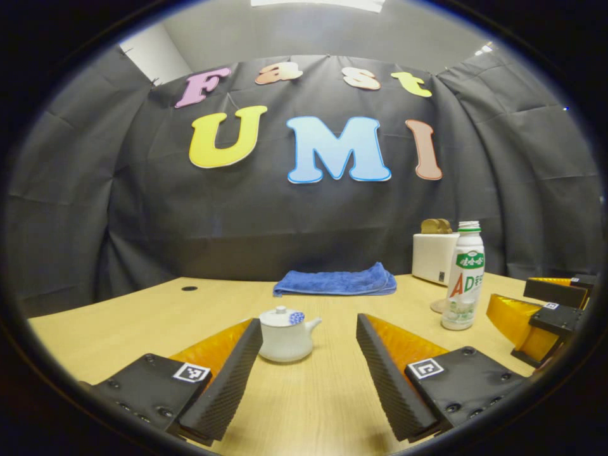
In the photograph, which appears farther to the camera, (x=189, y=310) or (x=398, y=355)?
(x=189, y=310)

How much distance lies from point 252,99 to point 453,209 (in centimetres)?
103.3

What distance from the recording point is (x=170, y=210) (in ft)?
2.251

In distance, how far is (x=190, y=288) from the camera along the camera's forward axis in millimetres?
595

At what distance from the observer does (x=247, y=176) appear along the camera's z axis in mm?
695

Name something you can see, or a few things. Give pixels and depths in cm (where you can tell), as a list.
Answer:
- round coaster (437, 305): 35.5 cm
- bottle (463, 277): 23.8 cm
- folded blue towel (335, 281): 56.8 cm
- wooden table (137, 323)
- small white teapot (285, 335): 22.0 cm

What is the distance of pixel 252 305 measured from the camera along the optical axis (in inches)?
18.57

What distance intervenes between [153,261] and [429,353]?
969mm

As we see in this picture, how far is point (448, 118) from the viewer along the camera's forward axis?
0.715 metres

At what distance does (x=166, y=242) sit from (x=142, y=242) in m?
0.142

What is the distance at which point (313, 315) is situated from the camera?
40.5cm

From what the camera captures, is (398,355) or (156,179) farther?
(156,179)

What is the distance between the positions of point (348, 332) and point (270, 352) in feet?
0.521

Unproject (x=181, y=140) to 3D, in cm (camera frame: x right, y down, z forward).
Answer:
(-54.2, -44.8, 70.0)

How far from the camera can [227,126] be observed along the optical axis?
70.8 centimetres

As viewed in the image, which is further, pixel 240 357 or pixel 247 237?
pixel 247 237

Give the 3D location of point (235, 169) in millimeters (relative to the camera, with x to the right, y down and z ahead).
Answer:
(-253, -249, 696)

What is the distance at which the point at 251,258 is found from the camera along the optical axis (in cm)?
70.9
